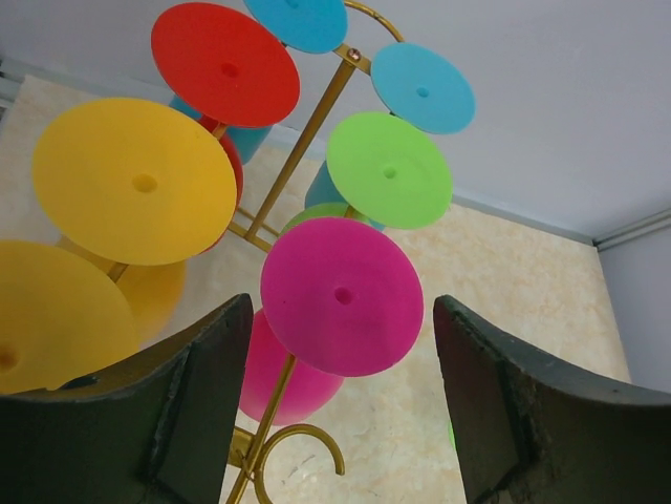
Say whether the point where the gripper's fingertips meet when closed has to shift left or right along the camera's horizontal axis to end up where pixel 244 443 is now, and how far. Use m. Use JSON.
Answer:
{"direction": "left", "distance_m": 0.036}

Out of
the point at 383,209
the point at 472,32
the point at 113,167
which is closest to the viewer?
the point at 113,167

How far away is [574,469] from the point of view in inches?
2.43

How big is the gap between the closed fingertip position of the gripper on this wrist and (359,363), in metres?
0.034

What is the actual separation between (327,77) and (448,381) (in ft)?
1.647

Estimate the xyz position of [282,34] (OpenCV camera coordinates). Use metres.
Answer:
(-0.033, -0.123, 0.229)

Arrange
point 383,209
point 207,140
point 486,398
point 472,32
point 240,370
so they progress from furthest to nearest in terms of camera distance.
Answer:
point 472,32, point 383,209, point 207,140, point 240,370, point 486,398

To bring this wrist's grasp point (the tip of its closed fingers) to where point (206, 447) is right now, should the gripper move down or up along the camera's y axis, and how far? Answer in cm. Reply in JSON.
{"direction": "down", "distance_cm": 2.9}

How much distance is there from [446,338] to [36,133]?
54.0cm

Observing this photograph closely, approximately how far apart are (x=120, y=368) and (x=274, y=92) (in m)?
0.164

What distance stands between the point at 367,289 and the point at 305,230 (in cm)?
3.9

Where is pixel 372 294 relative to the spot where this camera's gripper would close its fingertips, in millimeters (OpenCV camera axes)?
(14, 0, 37)

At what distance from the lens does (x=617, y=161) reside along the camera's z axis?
70.9 centimetres

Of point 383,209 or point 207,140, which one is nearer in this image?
point 207,140

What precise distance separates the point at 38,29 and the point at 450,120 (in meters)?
0.507

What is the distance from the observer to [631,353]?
88.0cm

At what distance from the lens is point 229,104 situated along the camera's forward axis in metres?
0.194

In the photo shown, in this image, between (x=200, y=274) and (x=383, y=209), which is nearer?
(x=383, y=209)

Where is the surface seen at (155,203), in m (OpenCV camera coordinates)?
(-0.074, -0.020, 0.163)

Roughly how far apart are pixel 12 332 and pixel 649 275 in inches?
42.85

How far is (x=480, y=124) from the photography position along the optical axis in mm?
628

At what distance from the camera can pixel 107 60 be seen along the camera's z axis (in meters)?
0.518

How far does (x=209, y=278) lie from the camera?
50.2 cm

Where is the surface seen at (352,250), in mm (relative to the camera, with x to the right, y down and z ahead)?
(6, -1, 193)

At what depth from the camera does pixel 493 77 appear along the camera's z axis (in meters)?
0.545

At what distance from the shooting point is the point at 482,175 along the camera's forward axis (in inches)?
29.61

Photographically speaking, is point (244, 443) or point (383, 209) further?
point (383, 209)
